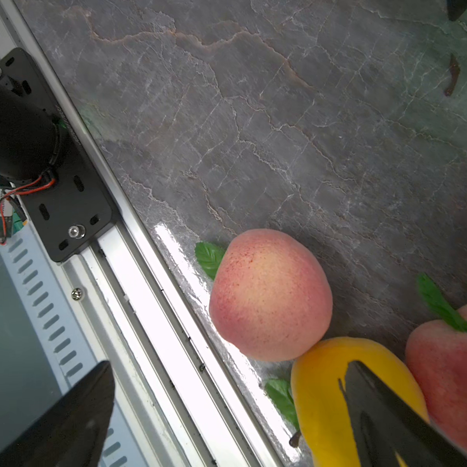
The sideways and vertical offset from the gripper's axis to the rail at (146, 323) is 6.8 cm to the left and 7.8 cm down.
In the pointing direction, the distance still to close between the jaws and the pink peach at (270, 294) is 4.4 cm.
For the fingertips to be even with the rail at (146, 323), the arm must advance 10.1 cm.
